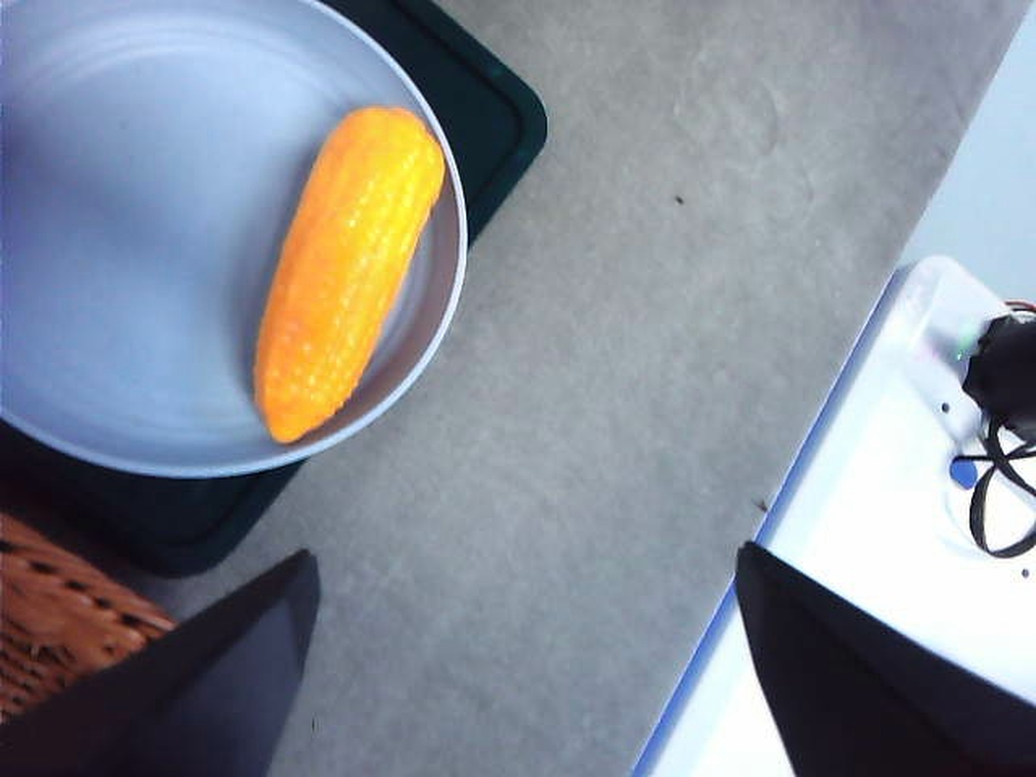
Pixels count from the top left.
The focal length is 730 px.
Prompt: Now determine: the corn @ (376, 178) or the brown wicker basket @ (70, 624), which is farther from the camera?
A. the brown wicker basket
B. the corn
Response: B

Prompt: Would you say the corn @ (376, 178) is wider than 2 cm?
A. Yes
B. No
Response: A

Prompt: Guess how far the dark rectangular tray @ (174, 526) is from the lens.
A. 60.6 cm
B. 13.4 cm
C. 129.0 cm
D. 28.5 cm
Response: D

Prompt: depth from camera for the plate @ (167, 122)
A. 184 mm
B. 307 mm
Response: B

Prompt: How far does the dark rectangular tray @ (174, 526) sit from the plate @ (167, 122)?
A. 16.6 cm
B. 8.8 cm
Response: A

